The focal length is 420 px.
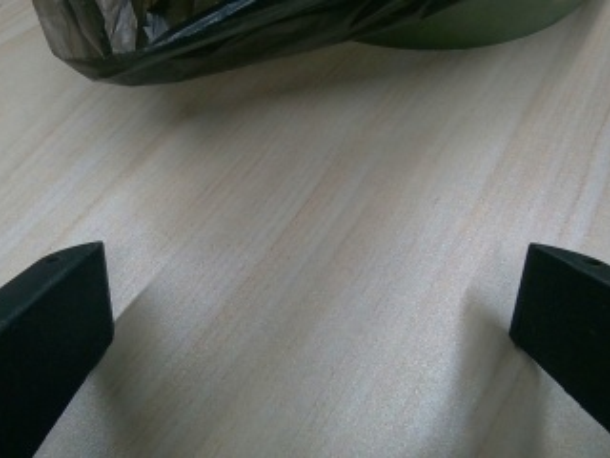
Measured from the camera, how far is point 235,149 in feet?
0.39

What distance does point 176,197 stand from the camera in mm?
111

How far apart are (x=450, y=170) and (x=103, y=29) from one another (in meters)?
0.09

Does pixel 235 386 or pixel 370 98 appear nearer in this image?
pixel 235 386

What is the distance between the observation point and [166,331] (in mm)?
95

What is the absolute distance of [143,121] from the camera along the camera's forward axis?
0.400 feet

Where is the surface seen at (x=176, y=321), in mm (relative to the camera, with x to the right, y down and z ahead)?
(-31, 22, 96)

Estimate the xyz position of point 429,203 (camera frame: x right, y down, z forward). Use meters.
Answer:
(0.034, -0.007, 0.116)

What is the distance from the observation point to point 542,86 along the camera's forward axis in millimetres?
138

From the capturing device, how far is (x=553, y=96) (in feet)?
0.45

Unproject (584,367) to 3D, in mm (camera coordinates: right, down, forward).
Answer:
(48, 24, 74)

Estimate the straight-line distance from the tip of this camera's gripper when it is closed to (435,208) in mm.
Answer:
37

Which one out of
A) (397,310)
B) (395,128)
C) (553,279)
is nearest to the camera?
(553,279)

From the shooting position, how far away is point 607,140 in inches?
5.11

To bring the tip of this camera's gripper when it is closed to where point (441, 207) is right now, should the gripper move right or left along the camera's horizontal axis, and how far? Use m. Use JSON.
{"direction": "right", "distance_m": 0.036}

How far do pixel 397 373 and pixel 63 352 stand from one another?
0.07m

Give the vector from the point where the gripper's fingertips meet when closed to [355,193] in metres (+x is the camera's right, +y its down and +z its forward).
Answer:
(0.013, -0.017, 0.002)

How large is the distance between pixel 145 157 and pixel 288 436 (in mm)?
82

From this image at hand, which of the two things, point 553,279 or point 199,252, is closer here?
point 553,279

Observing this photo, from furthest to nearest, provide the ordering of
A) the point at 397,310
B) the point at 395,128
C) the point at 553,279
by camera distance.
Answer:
the point at 395,128, the point at 397,310, the point at 553,279

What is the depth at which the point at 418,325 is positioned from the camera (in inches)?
3.95

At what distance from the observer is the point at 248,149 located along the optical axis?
12.0cm

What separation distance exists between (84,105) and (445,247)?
11.4cm

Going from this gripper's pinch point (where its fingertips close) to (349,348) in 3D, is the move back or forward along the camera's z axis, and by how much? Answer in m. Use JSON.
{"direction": "back", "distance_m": 0.017}

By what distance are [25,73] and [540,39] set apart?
0.572 ft

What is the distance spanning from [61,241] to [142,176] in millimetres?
27
